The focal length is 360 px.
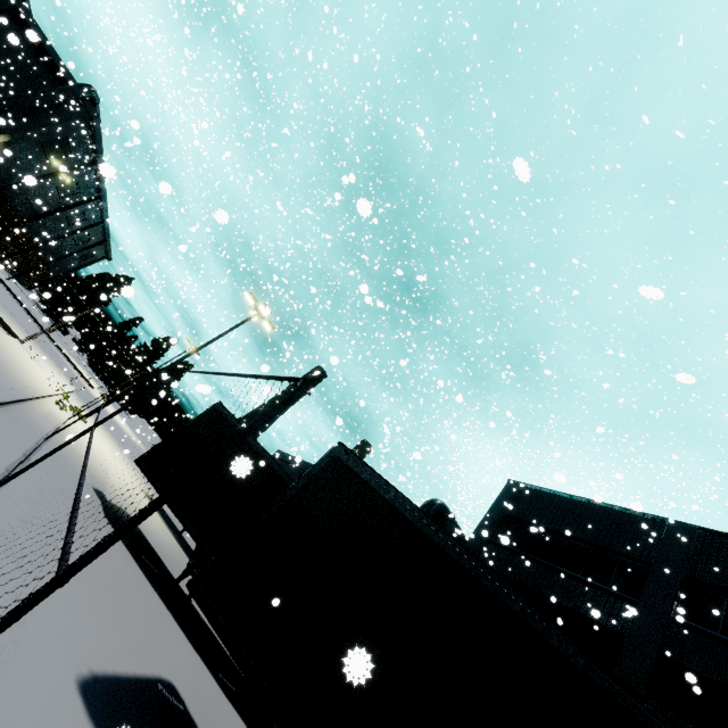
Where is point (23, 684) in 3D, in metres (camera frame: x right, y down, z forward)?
(-3.24, 3.05, 3.46)

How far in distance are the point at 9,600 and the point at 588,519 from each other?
2132 centimetres

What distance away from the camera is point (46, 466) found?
7.92 meters

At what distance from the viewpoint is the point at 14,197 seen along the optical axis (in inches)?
1711

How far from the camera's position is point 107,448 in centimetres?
1775

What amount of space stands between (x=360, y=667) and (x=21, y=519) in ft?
20.0

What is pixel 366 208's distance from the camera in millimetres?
2721

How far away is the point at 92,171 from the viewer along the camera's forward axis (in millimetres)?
47219

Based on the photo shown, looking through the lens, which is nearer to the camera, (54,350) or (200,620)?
(200,620)

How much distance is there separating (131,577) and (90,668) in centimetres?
406

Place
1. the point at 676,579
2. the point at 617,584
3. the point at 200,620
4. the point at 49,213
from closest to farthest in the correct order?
the point at 200,620 < the point at 676,579 < the point at 617,584 < the point at 49,213

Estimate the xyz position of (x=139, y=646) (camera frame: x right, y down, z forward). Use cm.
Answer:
(-373, 470, 605)

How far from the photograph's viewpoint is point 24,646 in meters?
3.82

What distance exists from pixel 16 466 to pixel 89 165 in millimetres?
54457

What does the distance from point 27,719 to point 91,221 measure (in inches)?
2978

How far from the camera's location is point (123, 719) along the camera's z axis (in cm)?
438

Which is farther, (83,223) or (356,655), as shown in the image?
(83,223)

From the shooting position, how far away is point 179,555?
14320 mm

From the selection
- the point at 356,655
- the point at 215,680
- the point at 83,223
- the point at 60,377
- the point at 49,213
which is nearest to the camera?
the point at 356,655

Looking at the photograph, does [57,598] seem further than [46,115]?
No

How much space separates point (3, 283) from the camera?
31328mm

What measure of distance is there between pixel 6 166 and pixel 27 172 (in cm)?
275

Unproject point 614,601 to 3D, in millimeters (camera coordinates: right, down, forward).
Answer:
(10099, 9549, 14656)
